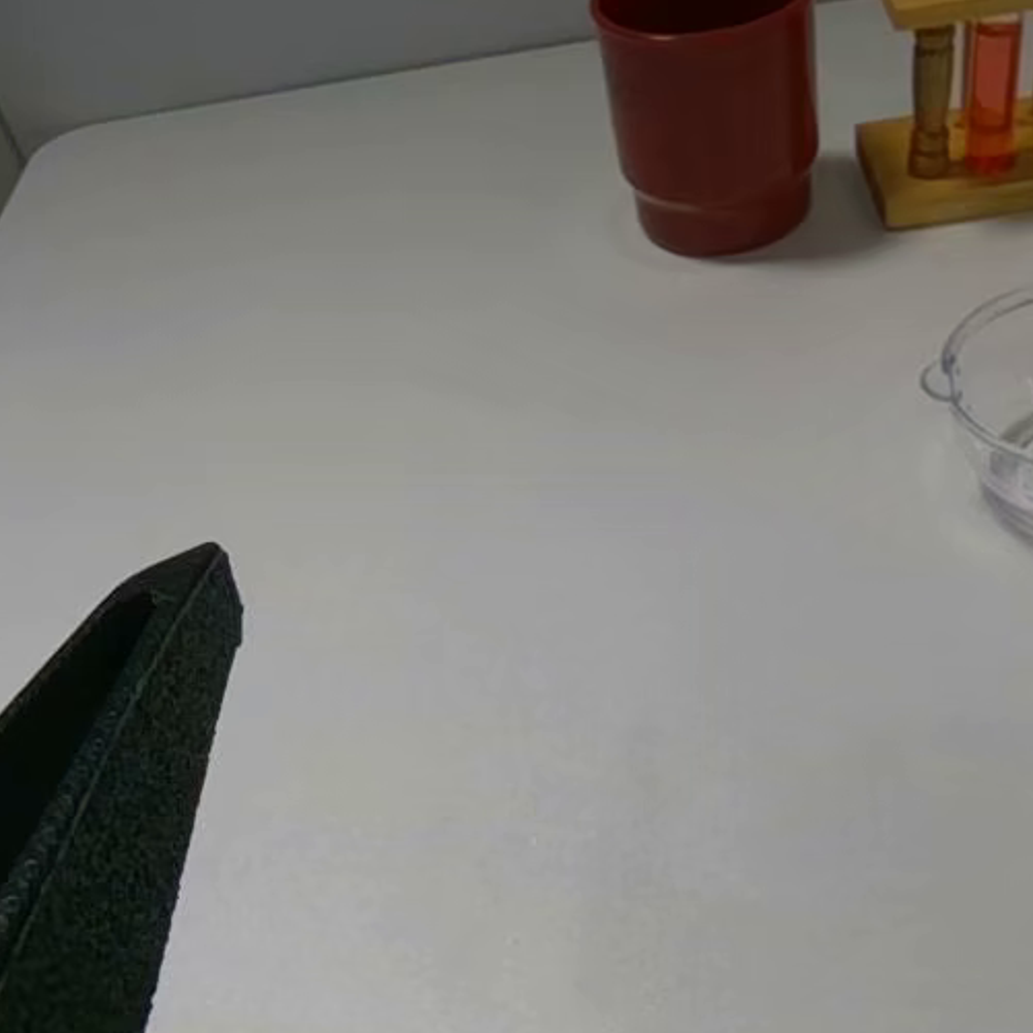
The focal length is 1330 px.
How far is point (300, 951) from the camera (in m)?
0.33
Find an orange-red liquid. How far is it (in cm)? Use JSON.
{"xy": [992, 34], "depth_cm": 46.6}
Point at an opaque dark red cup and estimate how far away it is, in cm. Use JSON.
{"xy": [737, 163], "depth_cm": 48.3}
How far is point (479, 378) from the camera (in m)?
0.47
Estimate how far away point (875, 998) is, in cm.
29.6
